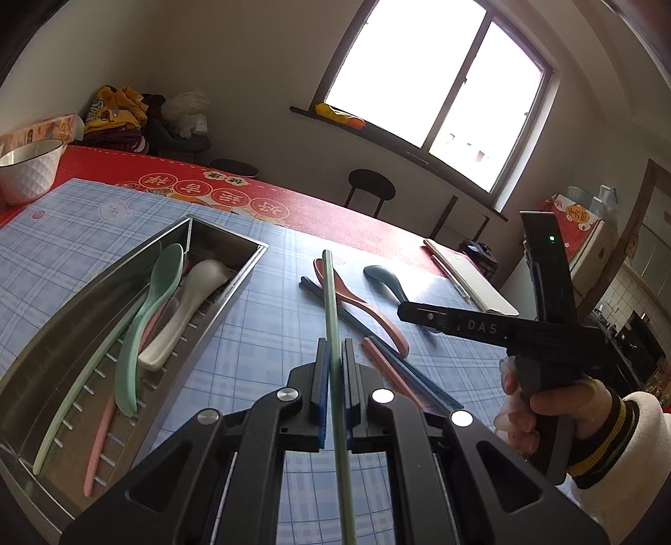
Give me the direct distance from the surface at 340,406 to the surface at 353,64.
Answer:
around 149.1 cm
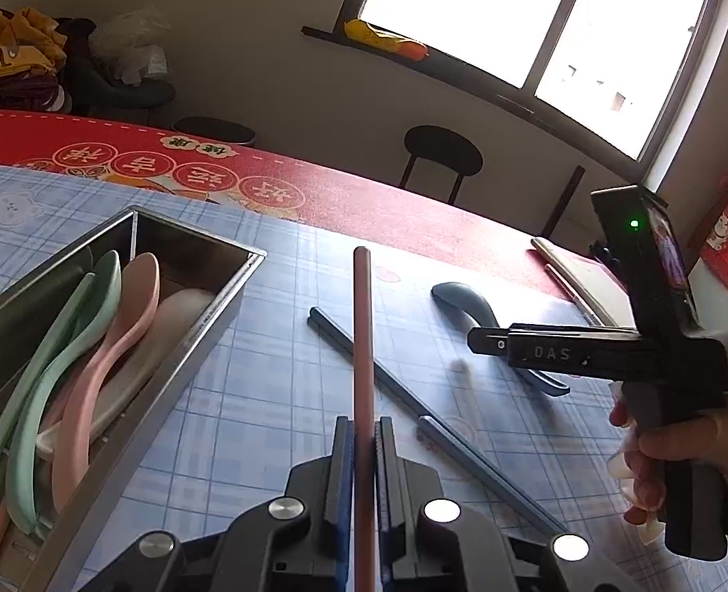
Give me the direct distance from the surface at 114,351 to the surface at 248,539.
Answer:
around 12.5 cm
